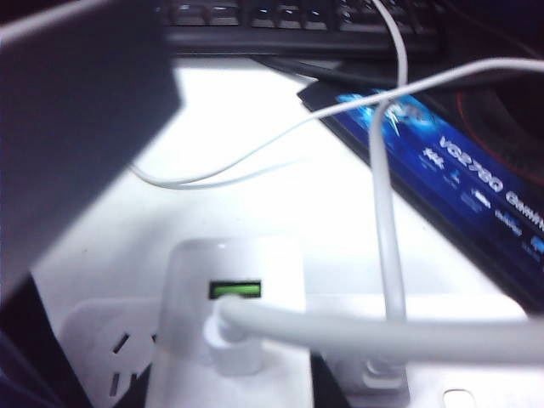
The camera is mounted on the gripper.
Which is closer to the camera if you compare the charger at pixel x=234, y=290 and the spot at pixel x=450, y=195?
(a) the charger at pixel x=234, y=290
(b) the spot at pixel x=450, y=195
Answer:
(a) the charger at pixel x=234, y=290
